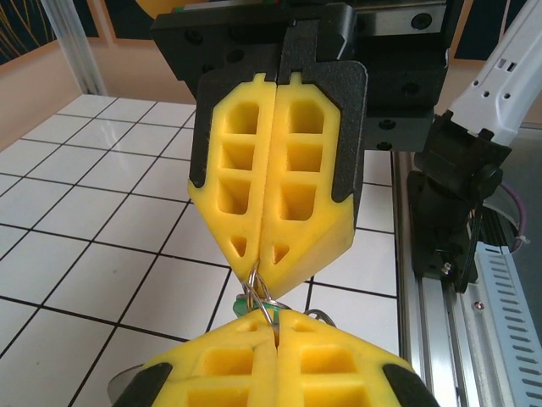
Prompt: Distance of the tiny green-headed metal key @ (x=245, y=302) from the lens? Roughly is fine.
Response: 4 inches.

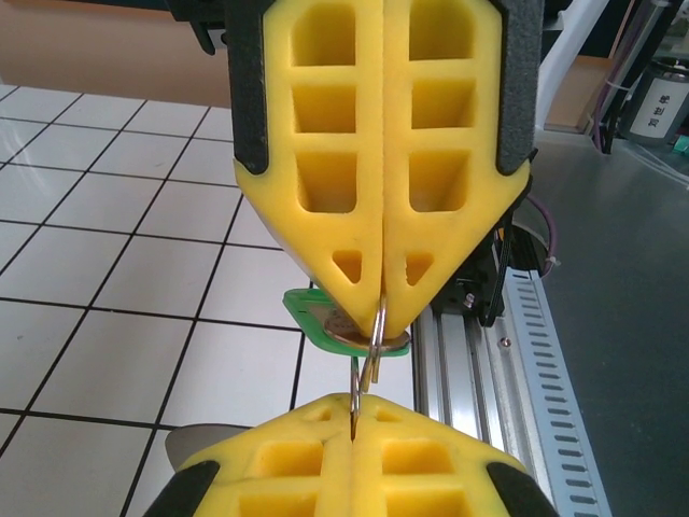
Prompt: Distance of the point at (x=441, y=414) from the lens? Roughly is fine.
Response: 14 inches.

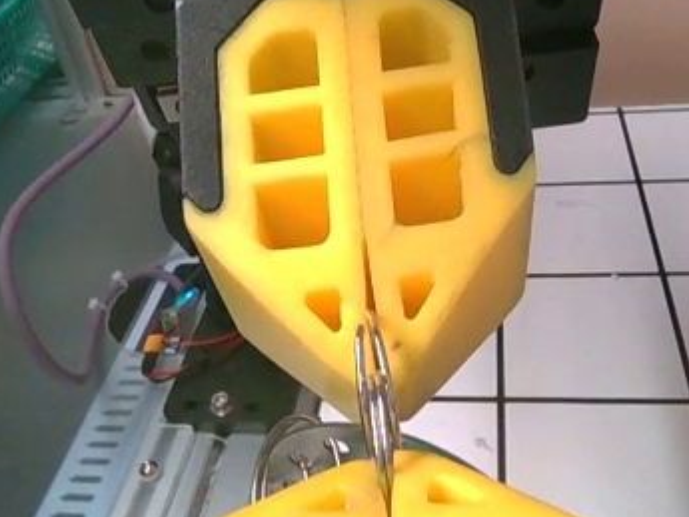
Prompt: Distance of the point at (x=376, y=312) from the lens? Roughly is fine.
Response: 4 inches.

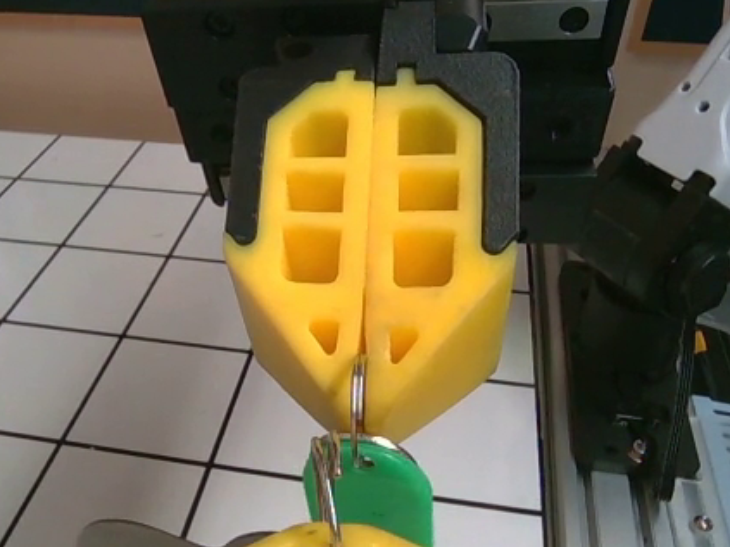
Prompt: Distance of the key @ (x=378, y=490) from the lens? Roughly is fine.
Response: 4 inches.

